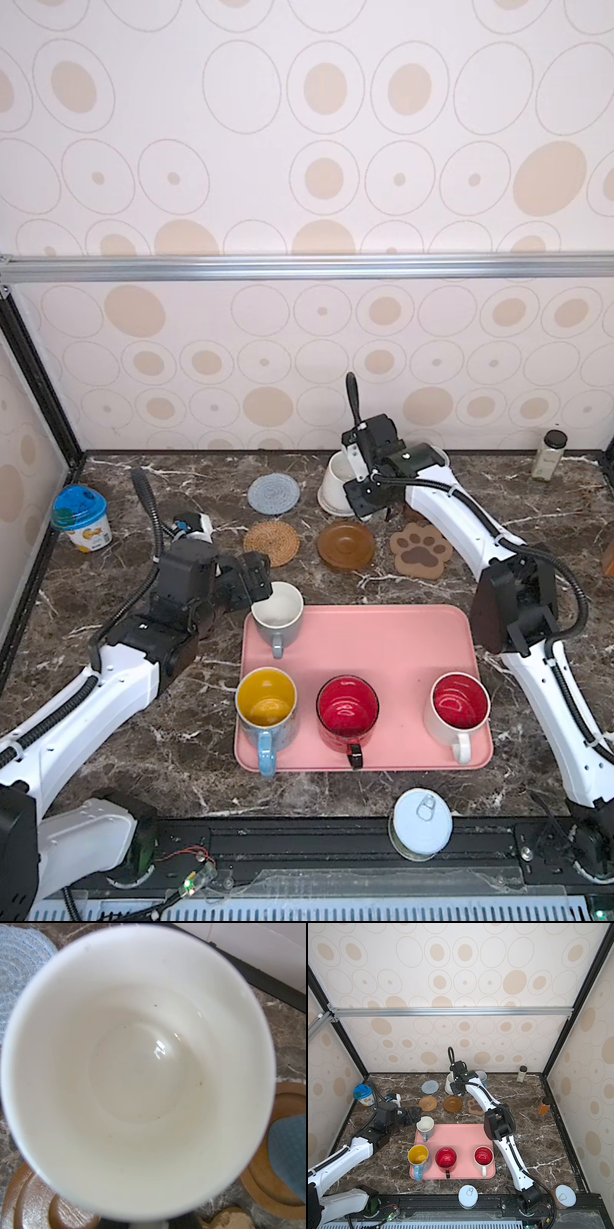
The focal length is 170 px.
Prompt: What is the distance between the camera and the wooden disc seen at 288,1108? (Unit: cm)
Response: Around 15.7 centimetres.

Prompt: Is the wooden disc seen at 288,1108 right of the gripper or left of it?
Response: Right.

